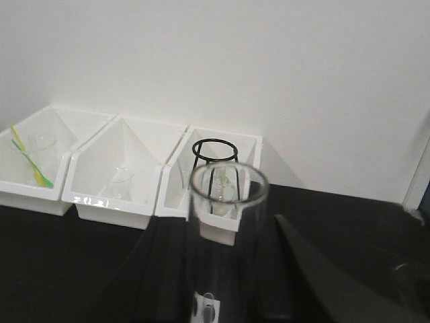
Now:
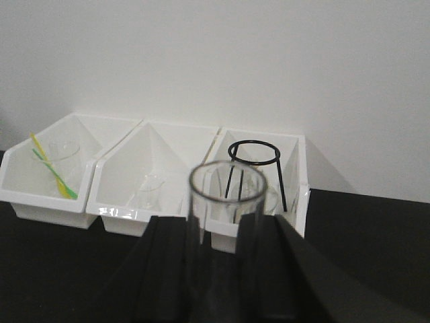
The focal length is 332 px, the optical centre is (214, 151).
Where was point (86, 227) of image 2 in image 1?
[61, 214]
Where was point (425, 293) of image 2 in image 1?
[351, 274]
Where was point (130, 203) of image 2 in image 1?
[103, 193]
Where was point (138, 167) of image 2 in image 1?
[110, 160]
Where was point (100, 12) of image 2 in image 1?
[78, 15]
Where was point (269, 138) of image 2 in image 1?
[231, 137]
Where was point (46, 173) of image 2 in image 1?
[24, 162]
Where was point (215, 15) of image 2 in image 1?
[185, 25]
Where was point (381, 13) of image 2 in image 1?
[329, 33]
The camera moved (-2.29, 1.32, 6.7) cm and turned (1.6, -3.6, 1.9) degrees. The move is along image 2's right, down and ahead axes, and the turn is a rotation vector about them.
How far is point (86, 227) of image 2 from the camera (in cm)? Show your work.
Match in image 1: (61, 214)
Lens distortion: small
With the camera's turn undone = (61, 214) rotated by (-1.6, 3.6, -1.9) degrees = (87, 226)
Parallax in x = 87 − 86 = 1 px, too small to triangulate
Depth ≈ 53.6 cm
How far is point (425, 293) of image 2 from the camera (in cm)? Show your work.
Match in image 1: (351, 274)
Lens distortion: small
With the camera's turn undone = (351, 274) rotated by (-1.6, 3.6, -1.9) degrees = (382, 283)
Parallax in x = 382 − 425 = -43 px
Pixels from centre = 382 − 214 = 168 px
Depth = (focal length × move right − pixels from centre × move ahead) / parallax = (332 × (-2.29) − 168 × 6.7) / (-43) = (-760.28 − 1125.6) / (-43) = -1885.88 / (-43) = 43.9 cm
